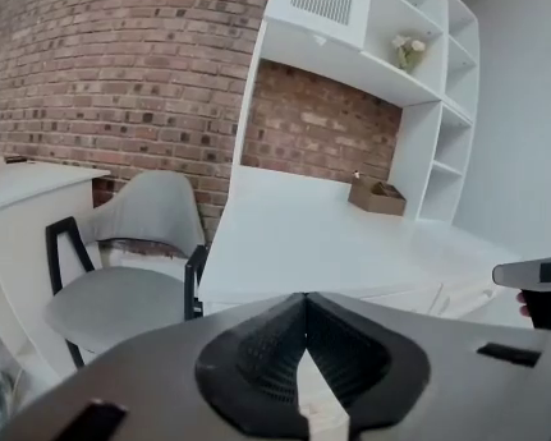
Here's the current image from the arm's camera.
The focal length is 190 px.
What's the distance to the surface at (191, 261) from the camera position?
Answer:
Roughly 451 mm.
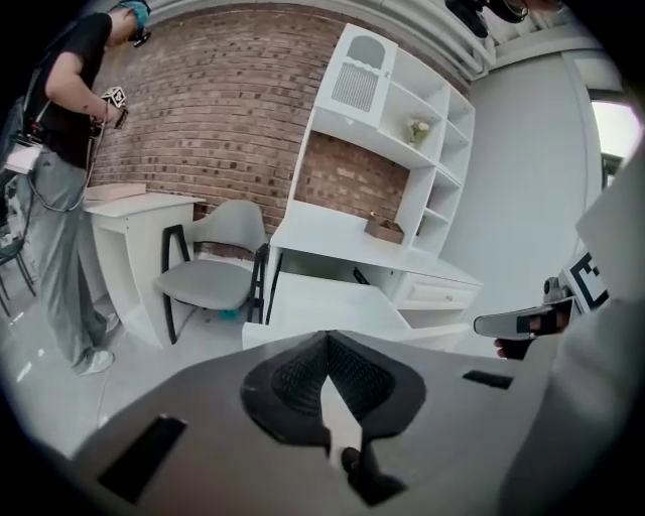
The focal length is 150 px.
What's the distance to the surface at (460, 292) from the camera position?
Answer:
Roughly 535 mm.
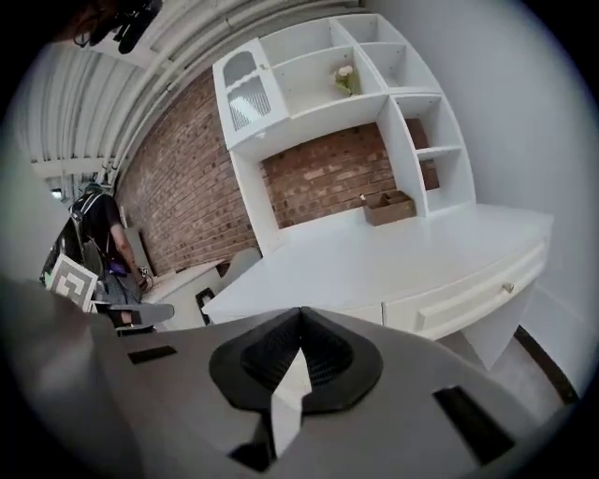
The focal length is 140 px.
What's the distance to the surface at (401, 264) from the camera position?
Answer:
Roughly 243 mm.
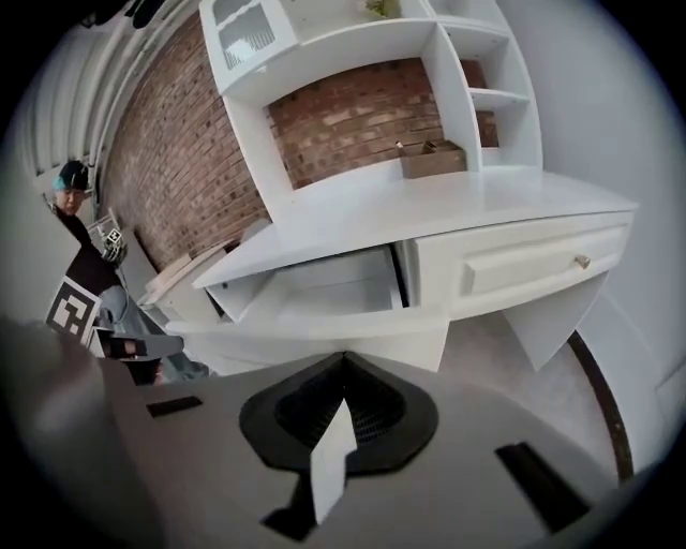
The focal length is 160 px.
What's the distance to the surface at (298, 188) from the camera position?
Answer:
Roughly 742 mm.
